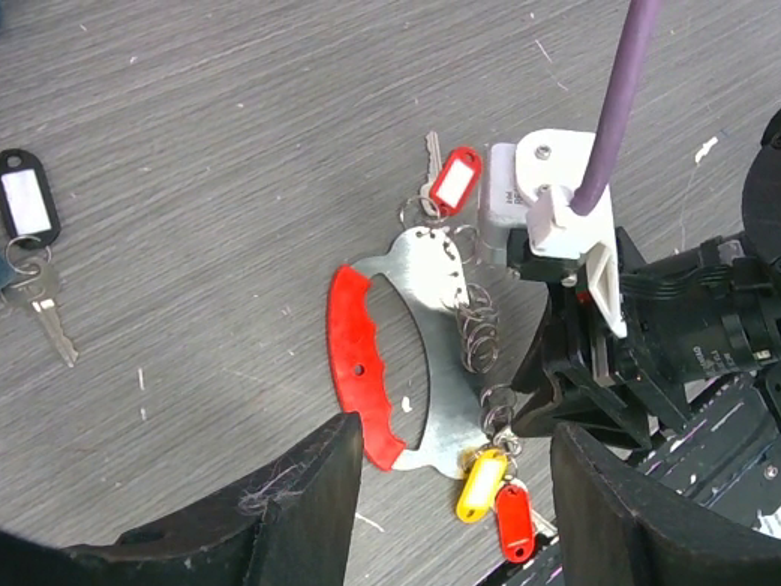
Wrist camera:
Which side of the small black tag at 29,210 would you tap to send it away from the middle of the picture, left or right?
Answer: Right
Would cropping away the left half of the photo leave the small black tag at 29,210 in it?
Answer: No
